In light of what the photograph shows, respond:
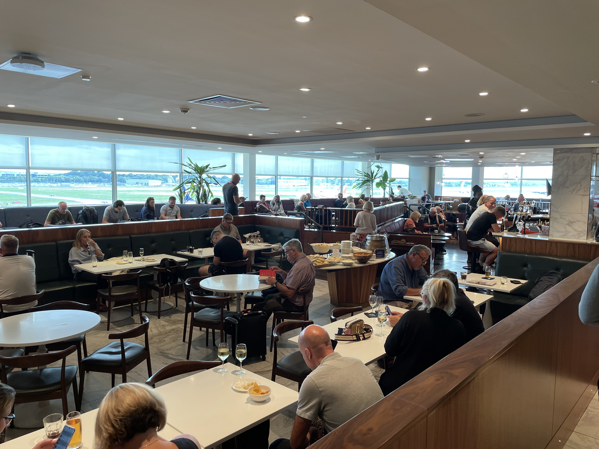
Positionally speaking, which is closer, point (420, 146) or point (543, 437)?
point (543, 437)

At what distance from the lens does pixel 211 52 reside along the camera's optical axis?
147 inches

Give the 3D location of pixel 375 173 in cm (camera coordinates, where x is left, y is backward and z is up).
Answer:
(-328, -1817, 221)

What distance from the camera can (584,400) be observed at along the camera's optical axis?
3457 millimetres

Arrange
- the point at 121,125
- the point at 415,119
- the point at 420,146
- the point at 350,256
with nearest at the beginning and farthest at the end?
the point at 350,256 < the point at 415,119 < the point at 121,125 < the point at 420,146

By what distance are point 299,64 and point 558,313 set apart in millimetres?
3013

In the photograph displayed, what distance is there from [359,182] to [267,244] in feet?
43.6

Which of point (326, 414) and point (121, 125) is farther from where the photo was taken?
point (121, 125)

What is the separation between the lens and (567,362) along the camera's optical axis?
2.97 meters

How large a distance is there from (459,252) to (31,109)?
32.5 ft

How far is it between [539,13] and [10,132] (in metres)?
11.0

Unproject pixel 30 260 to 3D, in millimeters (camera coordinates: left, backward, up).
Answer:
(2760, -4316, -368)

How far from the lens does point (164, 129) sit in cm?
937

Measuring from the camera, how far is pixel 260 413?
6.66ft

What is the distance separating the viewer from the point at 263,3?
2.68m

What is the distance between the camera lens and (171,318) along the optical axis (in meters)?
5.51

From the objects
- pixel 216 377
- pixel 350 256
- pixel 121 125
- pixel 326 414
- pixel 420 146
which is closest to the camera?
pixel 326 414

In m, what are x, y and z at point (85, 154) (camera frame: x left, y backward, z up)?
(6.07, -11.94, 1.98)

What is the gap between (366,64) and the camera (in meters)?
3.99

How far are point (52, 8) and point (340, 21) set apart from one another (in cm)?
195

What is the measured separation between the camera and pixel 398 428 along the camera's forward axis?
120 cm

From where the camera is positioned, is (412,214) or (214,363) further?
(412,214)

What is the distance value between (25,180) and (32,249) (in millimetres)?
6714
